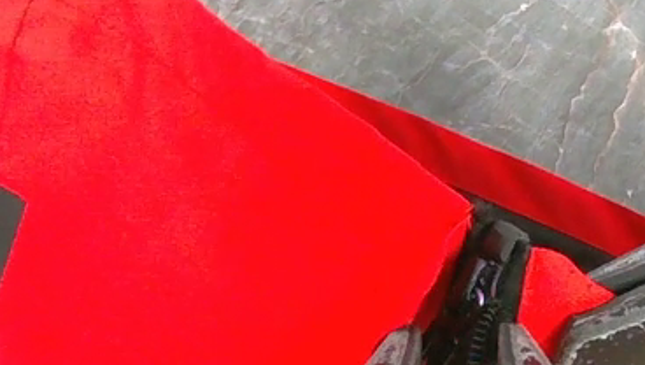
camera depth of the point at <528, 327>: 14 centimetres
the point at <34, 334> distance to camera: 29 centimetres
the point at <367, 16> vs the point at <531, 272> farther: the point at <367, 16>
the point at <191, 16> depth (from camera): 24 centimetres
depth of the point at <570, 35>: 35 centimetres
